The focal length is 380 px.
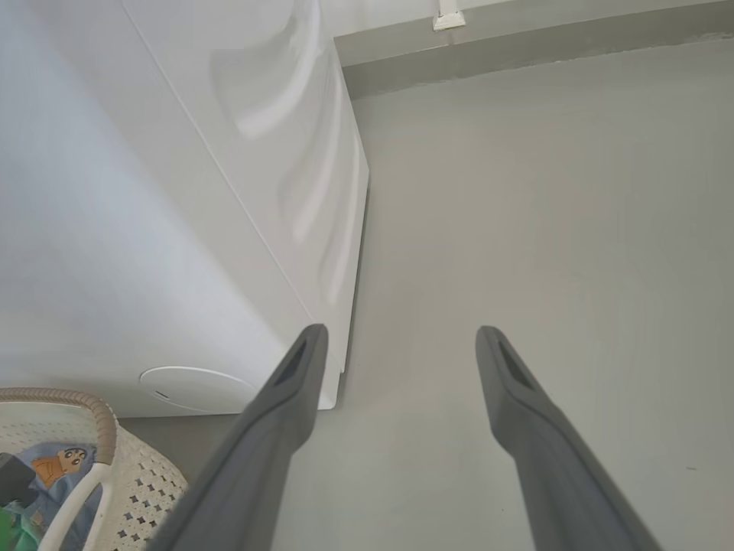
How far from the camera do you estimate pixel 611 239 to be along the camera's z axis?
45.3 cm

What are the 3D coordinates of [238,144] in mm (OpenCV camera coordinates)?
(-77, -78, 227)

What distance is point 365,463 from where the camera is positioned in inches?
14.51

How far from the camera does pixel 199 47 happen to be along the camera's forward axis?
200mm

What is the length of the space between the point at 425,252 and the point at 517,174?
0.204 meters

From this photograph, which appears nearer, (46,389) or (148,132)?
(148,132)

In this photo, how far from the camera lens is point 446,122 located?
71.4 centimetres

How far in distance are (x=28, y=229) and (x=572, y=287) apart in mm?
470

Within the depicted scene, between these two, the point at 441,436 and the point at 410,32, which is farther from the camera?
the point at 410,32

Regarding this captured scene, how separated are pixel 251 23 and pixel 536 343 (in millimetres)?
386

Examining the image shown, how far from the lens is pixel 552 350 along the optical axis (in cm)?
38.7

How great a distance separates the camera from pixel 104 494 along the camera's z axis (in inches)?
9.96

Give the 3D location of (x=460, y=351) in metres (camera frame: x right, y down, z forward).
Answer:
(0.103, 0.085, 0.414)

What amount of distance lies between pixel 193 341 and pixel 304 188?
148 mm

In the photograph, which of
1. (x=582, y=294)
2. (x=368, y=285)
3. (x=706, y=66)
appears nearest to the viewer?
(x=582, y=294)

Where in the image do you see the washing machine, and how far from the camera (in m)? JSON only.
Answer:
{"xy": [131, 190], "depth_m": 0.162}

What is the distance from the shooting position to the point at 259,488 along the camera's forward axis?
0.206 feet

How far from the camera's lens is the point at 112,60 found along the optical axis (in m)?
0.146
